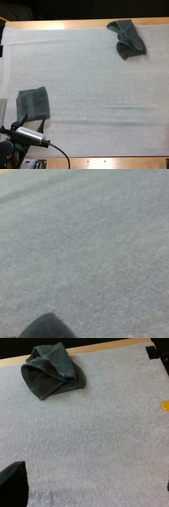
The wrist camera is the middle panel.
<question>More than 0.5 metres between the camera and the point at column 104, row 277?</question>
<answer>no</answer>
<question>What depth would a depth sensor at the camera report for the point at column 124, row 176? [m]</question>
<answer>0.505 metres</answer>
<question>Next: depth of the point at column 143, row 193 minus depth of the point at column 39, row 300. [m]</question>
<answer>0.088 metres</answer>
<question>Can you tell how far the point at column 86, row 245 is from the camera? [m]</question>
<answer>0.427 metres</answer>
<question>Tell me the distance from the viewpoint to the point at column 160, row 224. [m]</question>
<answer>0.427 metres</answer>
